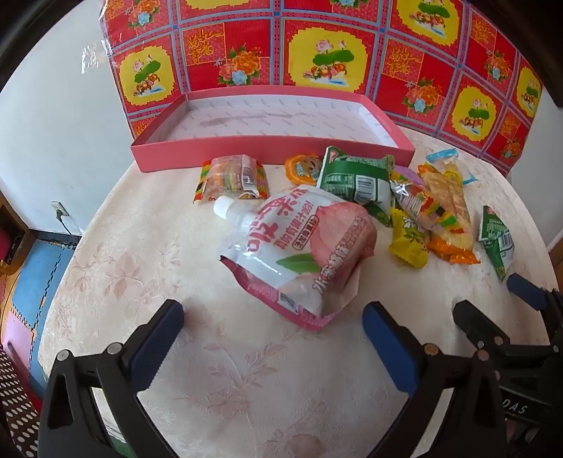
Of the empty pink box @ (271,123) and the pink-and-white spouted peach drink pouch @ (299,246), the more distant from the viewpoint is the empty pink box.
Of point (215,266) and the small colourful candy bag @ (232,175), the more distant from the viewpoint is the small colourful candy bag @ (232,175).
Of point (327,124) and point (391,356), the more distant from the viewpoint is point (327,124).
Of point (289,231) and point (264,165), the more distant from the viewpoint is point (264,165).
